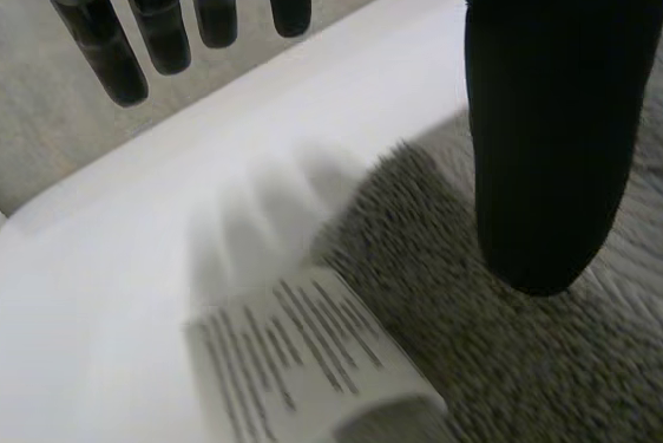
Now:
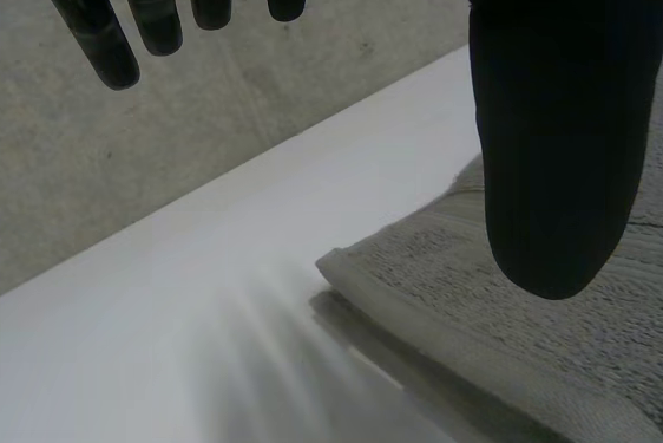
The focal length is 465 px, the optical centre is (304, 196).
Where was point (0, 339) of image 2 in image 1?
[123, 191]
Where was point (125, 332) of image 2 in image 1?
[305, 172]
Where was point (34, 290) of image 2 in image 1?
[150, 141]
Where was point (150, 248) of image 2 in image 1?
[294, 85]
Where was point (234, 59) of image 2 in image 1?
out of view
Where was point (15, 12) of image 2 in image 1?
out of view
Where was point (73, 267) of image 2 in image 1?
[192, 116]
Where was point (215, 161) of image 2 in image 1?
out of view
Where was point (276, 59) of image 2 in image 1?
out of view
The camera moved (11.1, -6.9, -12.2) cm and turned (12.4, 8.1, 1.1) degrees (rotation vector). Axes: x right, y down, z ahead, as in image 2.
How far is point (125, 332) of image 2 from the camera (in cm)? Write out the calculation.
In image 1: (305, 172)
Lens distortion: small
Corrected for the turn = (305, 172) rotated by (-12.4, -8.1, -1.1) degrees = (239, 274)
Shift in x = 239 - 125 = 114 px
Pixels from centre = 239 - 304 = -65 px
Depth = (focal length × move right - pixels from centre × move ahead) / shift = (465 × 11.1 - (-65) × (-12.2)) / 114 = (5161.5 - 793) / 114 = 4368.5 / 114 = 38.3 cm
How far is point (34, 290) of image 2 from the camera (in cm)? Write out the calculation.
In image 1: (150, 141)
Lens distortion: small
Corrected for the turn = (150, 141) rotated by (-12.4, -8.1, -1.1) degrees = (73, 246)
Shift in y = 246 - 290 = -44 px
Pixels from centre = 246 - 196 = 50 px
Depth = (focal length × move down - pixels from centre × move ahead) / shift = (465 × (-6.9) - 50 × (-12.2)) / (-44) = (-3208.5 - (-610)) / (-44) = -2598.5 / (-44) = 59.1 cm
